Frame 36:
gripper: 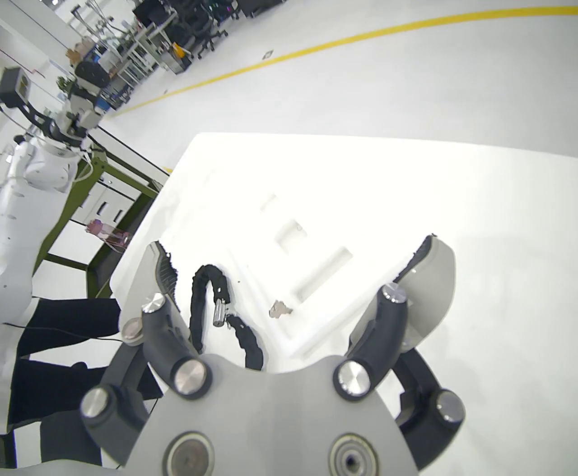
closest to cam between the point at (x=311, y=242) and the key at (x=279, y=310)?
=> the key at (x=279, y=310)
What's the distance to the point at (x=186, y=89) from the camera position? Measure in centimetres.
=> approximately 307.9 centimetres
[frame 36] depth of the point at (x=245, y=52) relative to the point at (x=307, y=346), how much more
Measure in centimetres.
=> approximately 230.3 centimetres
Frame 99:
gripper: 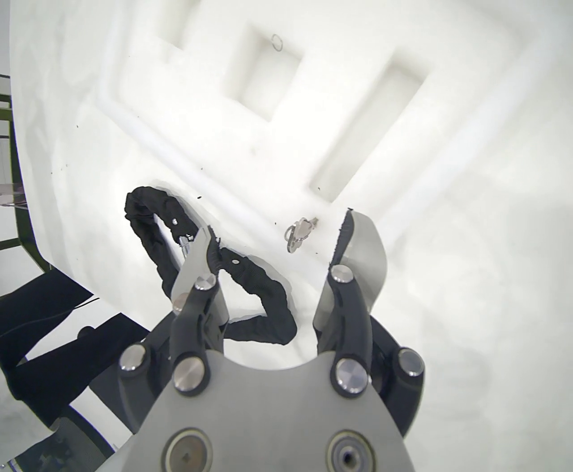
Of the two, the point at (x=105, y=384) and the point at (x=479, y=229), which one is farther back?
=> the point at (x=105, y=384)
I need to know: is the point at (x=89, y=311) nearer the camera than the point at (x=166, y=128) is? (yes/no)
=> no
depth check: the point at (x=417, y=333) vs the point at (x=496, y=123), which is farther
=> the point at (x=417, y=333)
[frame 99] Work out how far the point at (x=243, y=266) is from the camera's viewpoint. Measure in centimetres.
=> approximately 22.1 centimetres
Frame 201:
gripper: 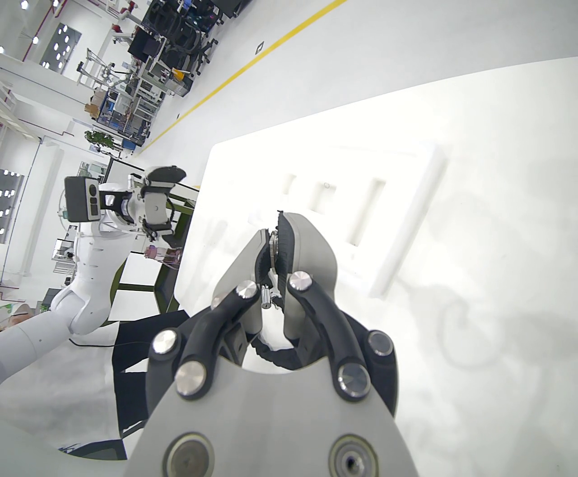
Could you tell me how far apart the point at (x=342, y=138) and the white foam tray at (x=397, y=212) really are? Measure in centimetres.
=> approximately 18.6 centimetres
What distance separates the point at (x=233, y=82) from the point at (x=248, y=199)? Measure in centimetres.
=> approximately 258.1 centimetres
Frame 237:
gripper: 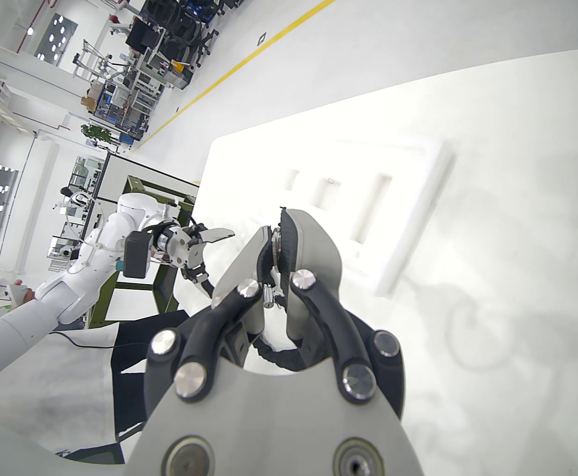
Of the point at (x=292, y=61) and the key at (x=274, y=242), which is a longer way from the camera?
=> the point at (x=292, y=61)
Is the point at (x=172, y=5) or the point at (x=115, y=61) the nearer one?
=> the point at (x=172, y=5)
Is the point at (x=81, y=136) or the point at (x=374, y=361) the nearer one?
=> the point at (x=374, y=361)
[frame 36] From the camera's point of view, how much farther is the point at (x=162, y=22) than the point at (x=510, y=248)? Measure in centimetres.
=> approximately 291.1 centimetres
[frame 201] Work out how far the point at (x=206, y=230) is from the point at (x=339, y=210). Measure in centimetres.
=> approximately 51.2 centimetres
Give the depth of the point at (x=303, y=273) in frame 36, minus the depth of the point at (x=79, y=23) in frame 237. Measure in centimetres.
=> -358.3 centimetres
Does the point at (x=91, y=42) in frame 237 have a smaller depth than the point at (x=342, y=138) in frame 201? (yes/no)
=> no
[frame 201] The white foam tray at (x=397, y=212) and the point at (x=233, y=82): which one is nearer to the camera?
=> the white foam tray at (x=397, y=212)
